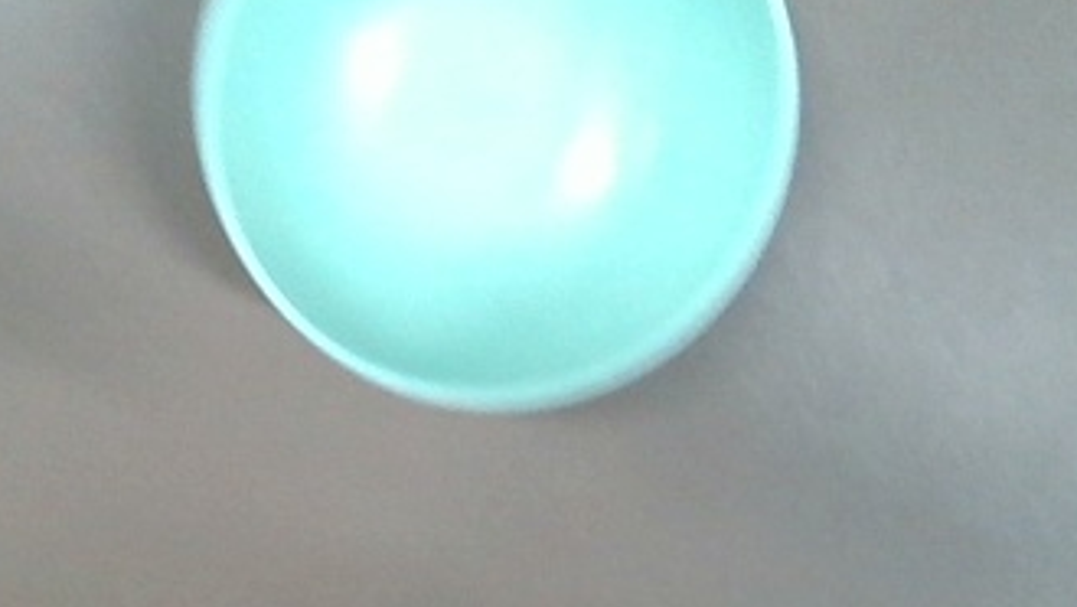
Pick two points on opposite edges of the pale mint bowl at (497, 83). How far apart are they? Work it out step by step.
True span ~ 13.6 cm
Opposite edges: (194, 96), (797, 96)
Span in the image = 797 - 194 = 603 px
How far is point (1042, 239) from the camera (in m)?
0.353
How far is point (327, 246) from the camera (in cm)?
31.9
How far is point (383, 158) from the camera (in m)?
0.332
